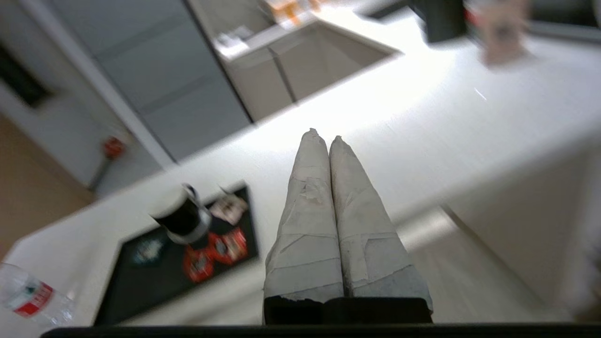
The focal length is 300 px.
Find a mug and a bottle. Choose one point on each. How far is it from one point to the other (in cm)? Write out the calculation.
Mug: pixel (178, 211), depth: about 62.7 cm
Bottle: pixel (30, 298), depth: about 57.9 cm
Difference in the image plane: about 31.4 cm
Depth difference = 62.7 - 57.9 = 4.8 cm
Straight-line distance = sqrt(difference in the image plane^2 + depth difference^2) = sqrt(31.4^2 + 4.8^2) = 31.8 cm
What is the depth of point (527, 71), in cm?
67.3
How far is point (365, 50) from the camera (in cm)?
130.5
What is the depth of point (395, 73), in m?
0.88
